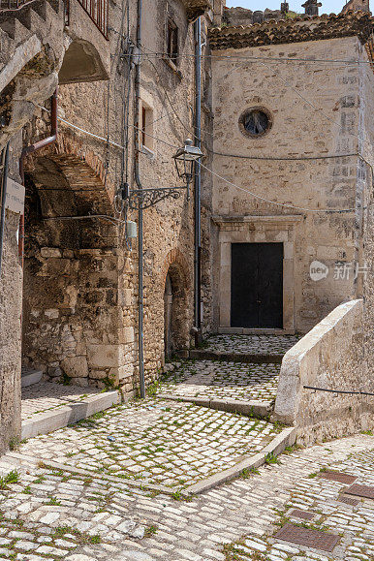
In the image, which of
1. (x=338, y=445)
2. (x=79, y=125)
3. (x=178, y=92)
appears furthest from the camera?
(x=178, y=92)

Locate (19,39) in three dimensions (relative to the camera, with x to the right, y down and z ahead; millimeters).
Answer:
(-1238, -1790, 4140)

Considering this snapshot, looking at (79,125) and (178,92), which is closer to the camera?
(79,125)

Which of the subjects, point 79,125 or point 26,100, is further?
point 79,125

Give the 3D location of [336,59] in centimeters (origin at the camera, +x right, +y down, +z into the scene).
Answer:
(357, -528, 1311)

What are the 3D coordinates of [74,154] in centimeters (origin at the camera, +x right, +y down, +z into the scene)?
(-142, -159, 704)

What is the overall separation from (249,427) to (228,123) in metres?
8.73

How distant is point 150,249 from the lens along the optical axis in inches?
385

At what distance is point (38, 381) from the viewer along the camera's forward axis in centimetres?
840

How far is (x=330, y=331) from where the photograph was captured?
1013cm

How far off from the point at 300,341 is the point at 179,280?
335 cm

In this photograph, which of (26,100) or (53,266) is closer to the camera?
(26,100)

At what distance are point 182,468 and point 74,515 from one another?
182 centimetres

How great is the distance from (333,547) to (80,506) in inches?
80.2

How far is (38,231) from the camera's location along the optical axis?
27.2 ft

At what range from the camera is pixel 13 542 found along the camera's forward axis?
3.78 meters

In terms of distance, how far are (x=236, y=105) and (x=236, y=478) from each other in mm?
10401

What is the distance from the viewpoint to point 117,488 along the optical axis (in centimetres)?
498

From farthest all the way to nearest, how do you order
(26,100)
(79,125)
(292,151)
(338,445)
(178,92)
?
(292,151), (178,92), (338,445), (79,125), (26,100)

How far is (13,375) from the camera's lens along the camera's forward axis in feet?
18.2

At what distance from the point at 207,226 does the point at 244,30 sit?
4952mm

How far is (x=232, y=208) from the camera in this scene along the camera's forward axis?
1402cm

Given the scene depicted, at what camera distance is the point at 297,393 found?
8119 mm
